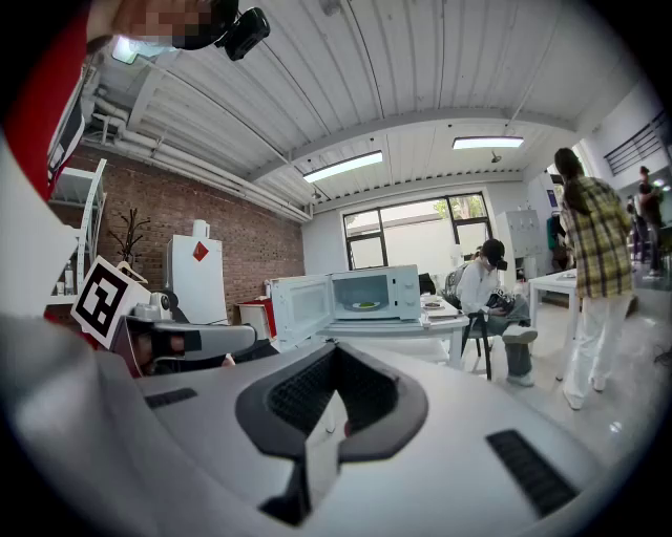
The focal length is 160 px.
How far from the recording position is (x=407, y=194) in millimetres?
2969

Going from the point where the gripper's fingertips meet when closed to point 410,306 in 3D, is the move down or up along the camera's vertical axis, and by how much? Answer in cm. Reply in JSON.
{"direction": "down", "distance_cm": 11.0}

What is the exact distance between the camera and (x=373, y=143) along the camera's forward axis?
72.36 inches

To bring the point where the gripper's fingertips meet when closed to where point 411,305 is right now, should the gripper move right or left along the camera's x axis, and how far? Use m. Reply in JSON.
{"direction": "right", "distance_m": 0.296}

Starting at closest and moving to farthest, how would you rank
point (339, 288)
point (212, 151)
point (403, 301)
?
point (403, 301)
point (339, 288)
point (212, 151)

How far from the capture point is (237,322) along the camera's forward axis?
75.63 inches

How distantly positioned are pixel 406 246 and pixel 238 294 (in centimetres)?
318.7

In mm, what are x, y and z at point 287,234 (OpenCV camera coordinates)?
(-1057, -652, 3243)

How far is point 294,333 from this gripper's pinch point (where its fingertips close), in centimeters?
45.3

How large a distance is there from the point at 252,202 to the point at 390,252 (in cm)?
283.9

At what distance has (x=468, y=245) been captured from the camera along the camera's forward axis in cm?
268.1

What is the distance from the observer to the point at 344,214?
11.958 ft

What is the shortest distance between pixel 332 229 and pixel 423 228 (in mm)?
1989

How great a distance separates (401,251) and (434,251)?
2.226ft

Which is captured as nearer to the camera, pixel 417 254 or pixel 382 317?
pixel 382 317

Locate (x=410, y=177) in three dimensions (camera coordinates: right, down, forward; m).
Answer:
(1.428, -1.714, 2.721)

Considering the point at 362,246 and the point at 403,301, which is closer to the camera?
the point at 403,301

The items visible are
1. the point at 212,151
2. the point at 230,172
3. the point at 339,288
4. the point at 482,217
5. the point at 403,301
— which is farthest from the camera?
the point at 482,217

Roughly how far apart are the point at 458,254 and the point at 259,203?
3.482 metres

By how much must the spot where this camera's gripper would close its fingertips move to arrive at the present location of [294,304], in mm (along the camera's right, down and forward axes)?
(-139, 83, 420)

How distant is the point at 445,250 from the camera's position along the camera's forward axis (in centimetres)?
287.6

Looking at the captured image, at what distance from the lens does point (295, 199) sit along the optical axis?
3.227m

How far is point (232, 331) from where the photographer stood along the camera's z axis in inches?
4.82

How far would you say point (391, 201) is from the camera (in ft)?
10.427

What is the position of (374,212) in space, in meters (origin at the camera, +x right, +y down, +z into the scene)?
(0.847, -1.202, 3.457)

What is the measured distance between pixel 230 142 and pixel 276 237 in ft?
5.892

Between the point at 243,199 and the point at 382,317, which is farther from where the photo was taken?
the point at 243,199
